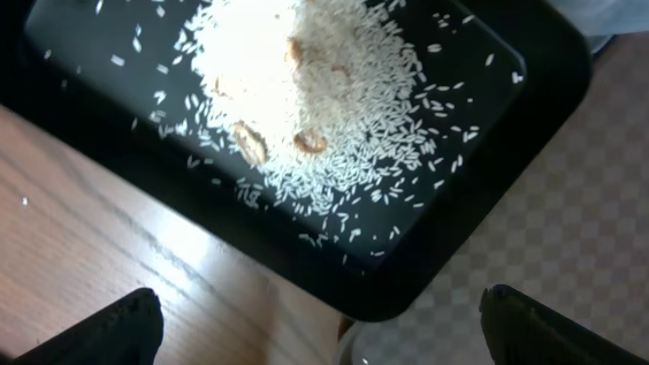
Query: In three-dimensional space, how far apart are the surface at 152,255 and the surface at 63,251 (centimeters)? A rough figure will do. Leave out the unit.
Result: 6
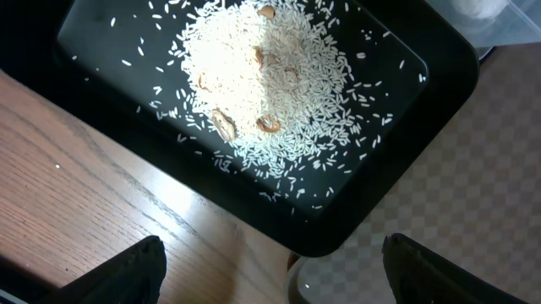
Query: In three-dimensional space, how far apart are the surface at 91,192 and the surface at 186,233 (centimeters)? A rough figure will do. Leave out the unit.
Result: 9
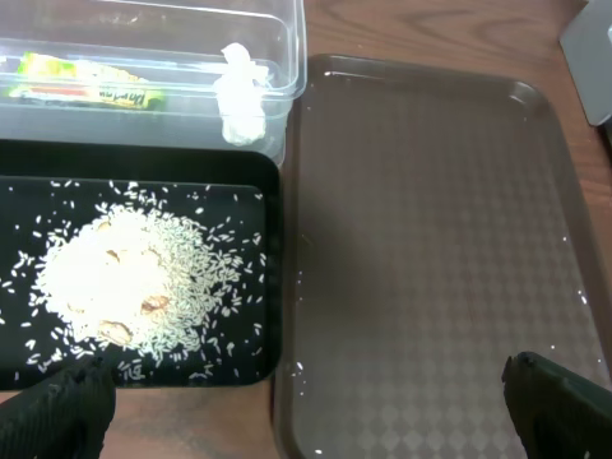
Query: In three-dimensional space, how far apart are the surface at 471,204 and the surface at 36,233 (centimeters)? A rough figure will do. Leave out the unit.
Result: 39
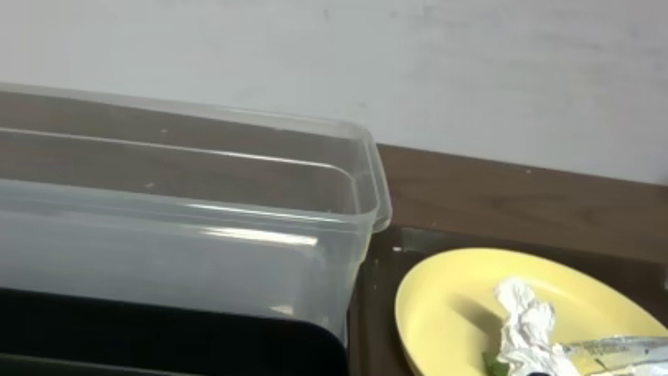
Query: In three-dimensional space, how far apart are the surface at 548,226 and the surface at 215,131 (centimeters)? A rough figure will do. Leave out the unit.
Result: 32
